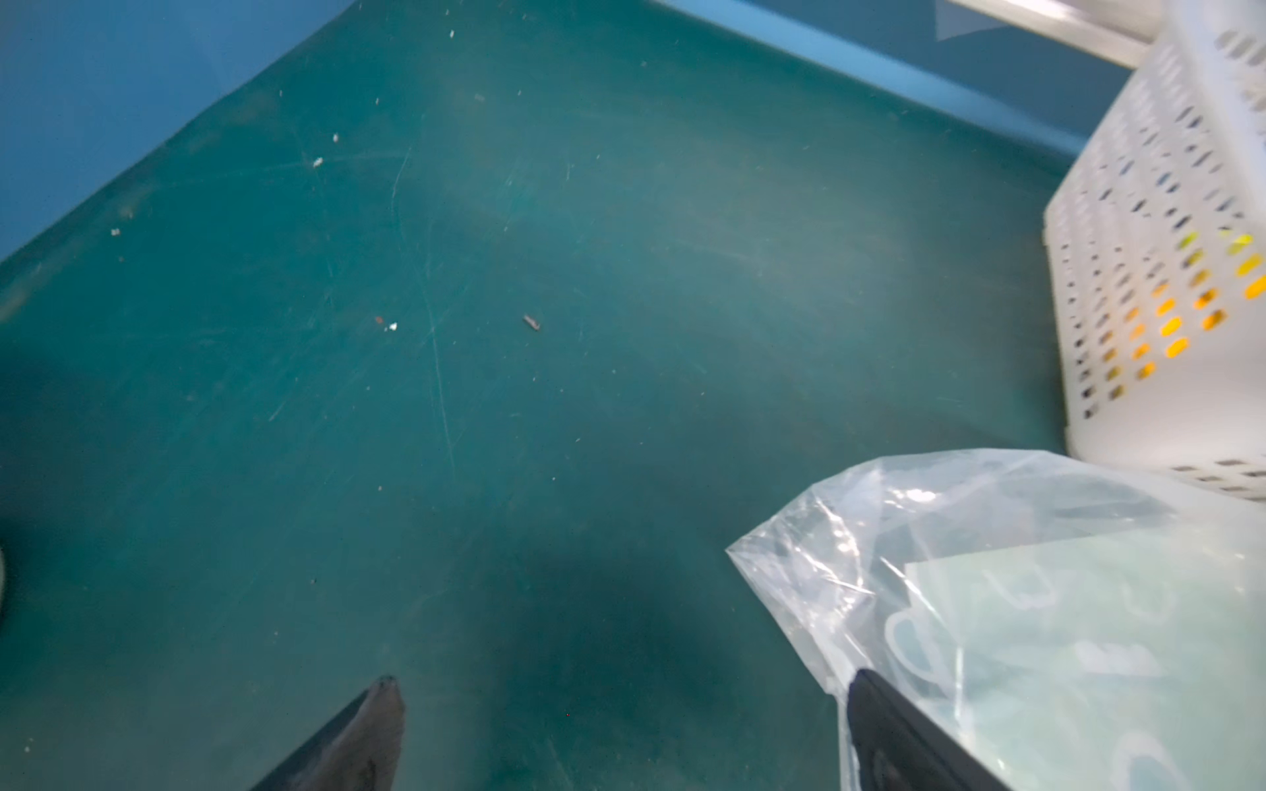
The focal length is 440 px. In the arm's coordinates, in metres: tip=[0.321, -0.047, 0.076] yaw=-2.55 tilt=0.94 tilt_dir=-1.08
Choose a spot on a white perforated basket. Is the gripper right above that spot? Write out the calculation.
White perforated basket: pixel (1129, 424)
Going straight down, the gripper lands at: (601, 654)
Gap right in the image: about 0.208 m
Gap up in the image: about 0.077 m
Image right, in the arm's axes = (cos(yaw), sin(yaw)) = (cos(-2.55), sin(-2.55)) = (-0.830, -0.558)
Image up, in the arm's axes = (-sin(yaw), cos(yaw)) = (0.558, -0.830)
Move = gap right * image right + gap up * image up = 0.208 * (-0.830, -0.558) + 0.077 * (0.558, -0.830) = (-0.130, -0.180) m
Goal = tip + move = (0.321, -0.047) + (-0.130, -0.180) = (0.191, -0.227) m
Length of the move = sqrt((-0.130)^2 + (-0.180)^2) = 0.222 m
Lined up (within 0.02 m)? 0.222 >= 0.02, so no
